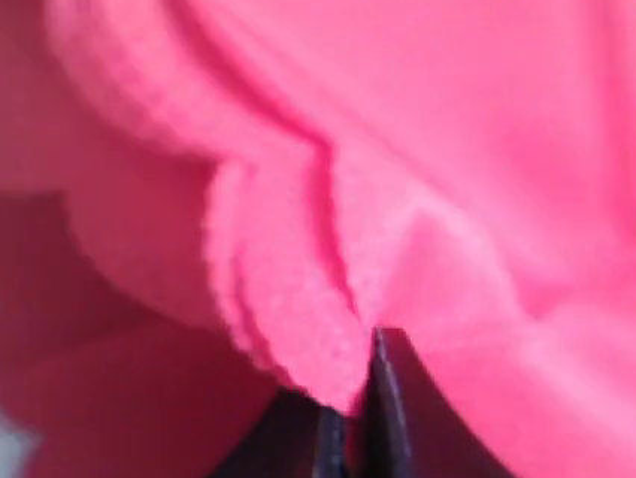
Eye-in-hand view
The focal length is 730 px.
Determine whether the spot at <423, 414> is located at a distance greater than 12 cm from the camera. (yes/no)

no

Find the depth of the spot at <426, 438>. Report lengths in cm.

The spot at <426, 438> lies at roughly 8.4 cm from the camera.

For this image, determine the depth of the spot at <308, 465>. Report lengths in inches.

The distance from the camera to the spot at <308, 465> is 3.1 in.

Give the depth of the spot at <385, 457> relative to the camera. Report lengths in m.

The spot at <385, 457> appears at a camera distance of 0.086 m.

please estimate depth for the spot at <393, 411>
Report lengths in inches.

Relative to the camera, the spot at <393, 411> sits at a depth of 3.5 in.

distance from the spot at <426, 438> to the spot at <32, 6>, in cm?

Going straight from the spot at <426, 438> to the spot at <32, 6> covers 12.2 cm.

